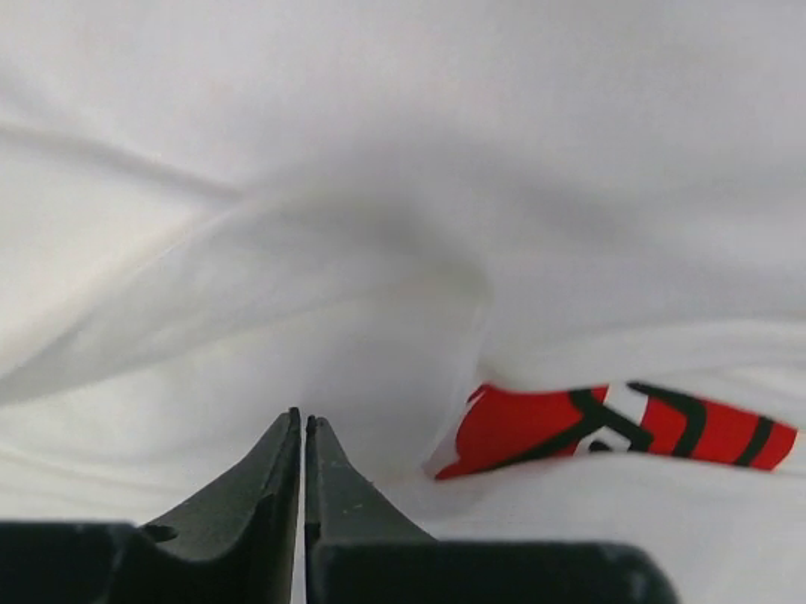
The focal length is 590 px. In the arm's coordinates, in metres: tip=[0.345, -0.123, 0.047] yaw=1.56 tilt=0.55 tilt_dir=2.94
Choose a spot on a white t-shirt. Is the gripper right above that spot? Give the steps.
White t-shirt: pixel (154, 224)
Going straight down, the gripper lands at: (297, 396)
Error right in the picture ≈ -0.038 m
Error up in the picture ≈ 0.048 m
Picture right, in the arm's axes = (cos(yaw), sin(yaw)) = (cos(1.56), sin(1.56)) = (0.011, 1.000)
Picture up, in the arm's axes = (-sin(yaw), cos(yaw)) = (-1.000, 0.011)
Move = error right × picture right + error up × picture up = -0.038 × (0.011, 1.000) + 0.048 × (-1.000, 0.011) = (-0.048, -0.037) m
New position = tip + move = (0.345, -0.123) + (-0.048, -0.037) = (0.297, -0.160) m
Length of the move = √((-0.048)² + (-0.037)²) = 0.061 m
Lined up (within 0.02 m)? 0.061 ≥ 0.02, so no
